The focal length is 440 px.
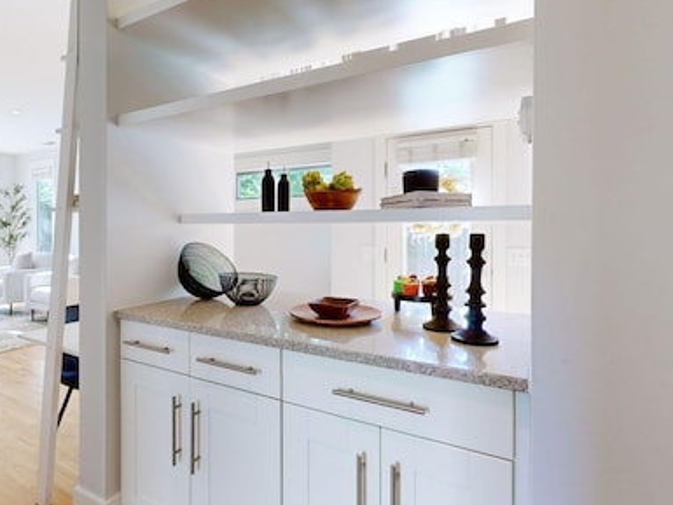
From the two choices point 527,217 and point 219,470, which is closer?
point 527,217

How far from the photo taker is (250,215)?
1.63 m

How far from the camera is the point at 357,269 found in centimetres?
384

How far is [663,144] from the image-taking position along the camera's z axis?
0.81 meters

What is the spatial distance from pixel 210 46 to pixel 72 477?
208 cm

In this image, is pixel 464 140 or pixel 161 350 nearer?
pixel 161 350

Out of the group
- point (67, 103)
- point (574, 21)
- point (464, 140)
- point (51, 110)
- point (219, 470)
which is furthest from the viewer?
point (51, 110)

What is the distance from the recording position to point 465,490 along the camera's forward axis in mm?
1077

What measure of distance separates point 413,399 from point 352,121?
3.48ft

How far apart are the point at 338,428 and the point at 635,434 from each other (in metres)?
0.65

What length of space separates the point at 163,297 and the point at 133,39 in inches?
42.0

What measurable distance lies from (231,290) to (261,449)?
0.66 m

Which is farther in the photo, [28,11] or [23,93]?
[23,93]

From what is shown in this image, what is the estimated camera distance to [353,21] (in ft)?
5.36

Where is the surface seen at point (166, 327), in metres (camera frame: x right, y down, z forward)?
(-0.61, 0.26, 1.50)

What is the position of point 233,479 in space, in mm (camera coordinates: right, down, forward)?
(-336, 715, 1392)

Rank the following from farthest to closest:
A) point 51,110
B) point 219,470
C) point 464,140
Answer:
1. point 51,110
2. point 464,140
3. point 219,470

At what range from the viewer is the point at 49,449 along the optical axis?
1756 millimetres

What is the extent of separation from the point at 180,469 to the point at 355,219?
104 centimetres

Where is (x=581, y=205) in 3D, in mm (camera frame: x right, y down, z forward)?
(438, -89, 868)

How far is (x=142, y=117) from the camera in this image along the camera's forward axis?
59.9 inches

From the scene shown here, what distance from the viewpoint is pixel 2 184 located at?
679 cm

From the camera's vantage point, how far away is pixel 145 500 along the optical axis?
157 centimetres
